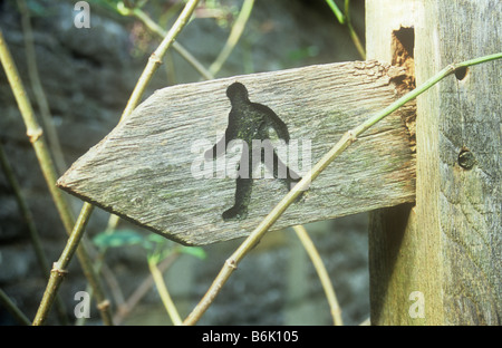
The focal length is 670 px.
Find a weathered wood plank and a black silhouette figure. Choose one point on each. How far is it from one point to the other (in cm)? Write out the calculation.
Weathered wood plank: at (202, 115), depth: about 58.1 cm
Black silhouette figure: at (248, 132), depth: about 59.5 cm
Gap across the image: about 4.2 cm
Depth gap = 59.5 - 58.1 = 1.4 cm
Total distance = sqrt(gap across the image^2 + depth gap^2) = sqrt(4.2^2 + 1.4^2) = 4.4 cm
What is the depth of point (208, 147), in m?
0.58
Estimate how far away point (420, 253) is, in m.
0.64
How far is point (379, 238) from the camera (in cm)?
70.3
